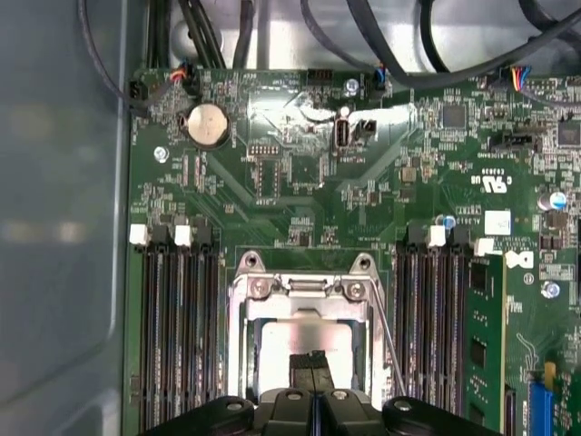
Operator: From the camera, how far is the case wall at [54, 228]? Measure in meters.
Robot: I'd say 0.129 m.
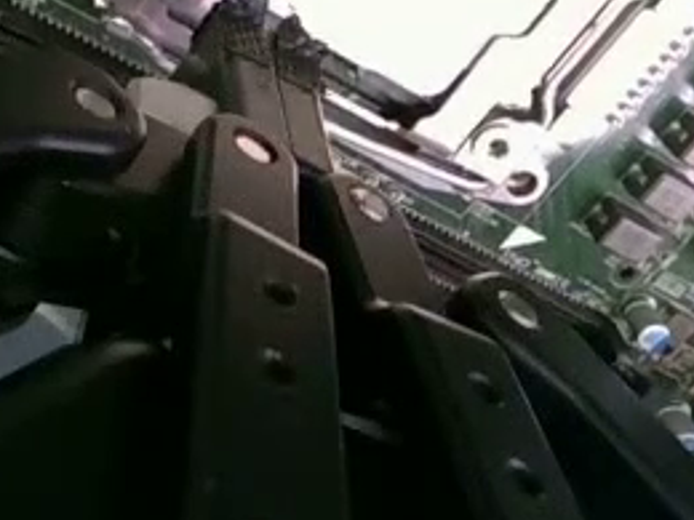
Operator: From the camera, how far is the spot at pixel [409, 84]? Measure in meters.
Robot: I'd say 0.177 m.
